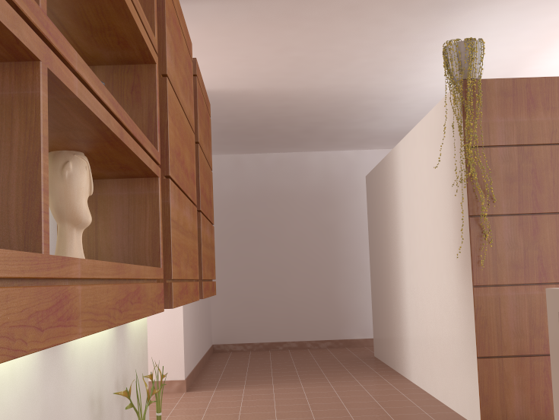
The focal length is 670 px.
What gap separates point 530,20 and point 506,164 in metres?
1.15

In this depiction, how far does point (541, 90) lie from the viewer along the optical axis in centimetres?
396

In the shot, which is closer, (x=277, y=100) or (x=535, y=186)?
(x=535, y=186)

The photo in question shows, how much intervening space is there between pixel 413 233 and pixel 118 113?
4148mm

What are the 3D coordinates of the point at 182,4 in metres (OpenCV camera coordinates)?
(-0.57, -1.20, 3.95)

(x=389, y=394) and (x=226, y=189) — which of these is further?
(x=226, y=189)

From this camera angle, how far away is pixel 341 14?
13.8 ft

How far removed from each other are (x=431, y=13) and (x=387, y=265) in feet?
9.26

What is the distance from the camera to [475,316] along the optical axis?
382 cm

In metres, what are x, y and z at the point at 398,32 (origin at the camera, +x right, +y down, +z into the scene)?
(0.79, -1.19, 4.55)

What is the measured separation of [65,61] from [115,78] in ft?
3.17

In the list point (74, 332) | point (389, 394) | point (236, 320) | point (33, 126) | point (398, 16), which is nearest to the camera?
point (33, 126)

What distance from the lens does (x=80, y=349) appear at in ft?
7.89

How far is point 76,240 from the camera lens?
1.54 meters

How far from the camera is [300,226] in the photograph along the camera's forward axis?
858cm

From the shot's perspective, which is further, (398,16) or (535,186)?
(398,16)

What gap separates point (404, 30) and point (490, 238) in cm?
155

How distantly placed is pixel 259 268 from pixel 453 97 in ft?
15.7

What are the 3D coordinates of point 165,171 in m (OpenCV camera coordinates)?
(-0.37, -0.13, 2.21)

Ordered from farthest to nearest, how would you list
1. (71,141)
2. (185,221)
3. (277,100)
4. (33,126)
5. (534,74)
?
(277,100)
(534,74)
(185,221)
(71,141)
(33,126)

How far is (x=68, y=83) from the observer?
106cm

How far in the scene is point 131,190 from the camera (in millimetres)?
1968

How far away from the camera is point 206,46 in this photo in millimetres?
4676
